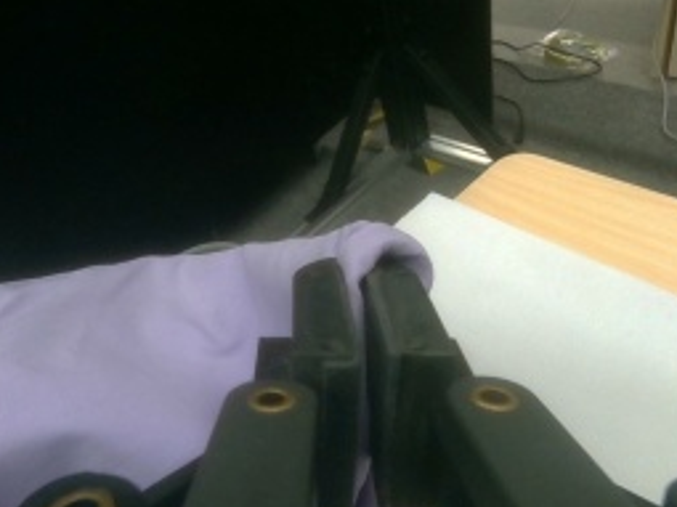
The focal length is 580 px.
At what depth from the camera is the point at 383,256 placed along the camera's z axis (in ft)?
0.376

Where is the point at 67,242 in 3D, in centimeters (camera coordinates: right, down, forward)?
(-51.1, -2.0, 105.6)

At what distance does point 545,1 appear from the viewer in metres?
2.028

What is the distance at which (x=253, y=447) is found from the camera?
6.0 cm

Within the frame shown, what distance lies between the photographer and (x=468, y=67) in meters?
1.348

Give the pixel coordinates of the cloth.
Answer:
(362,250)

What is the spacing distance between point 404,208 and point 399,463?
1405mm

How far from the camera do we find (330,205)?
151.8 cm

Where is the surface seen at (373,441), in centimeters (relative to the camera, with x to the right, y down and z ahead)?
(0.5, 2.6, 8.1)

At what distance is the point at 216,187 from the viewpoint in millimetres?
1288

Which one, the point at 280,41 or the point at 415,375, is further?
the point at 280,41

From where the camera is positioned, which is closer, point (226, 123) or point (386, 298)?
point (386, 298)

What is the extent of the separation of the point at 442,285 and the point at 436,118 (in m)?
1.310

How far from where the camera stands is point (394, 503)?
77 mm

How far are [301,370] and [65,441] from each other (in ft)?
0.304

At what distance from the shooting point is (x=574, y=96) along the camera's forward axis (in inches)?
63.54

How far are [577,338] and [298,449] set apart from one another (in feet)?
1.033

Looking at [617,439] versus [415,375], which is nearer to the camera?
[415,375]
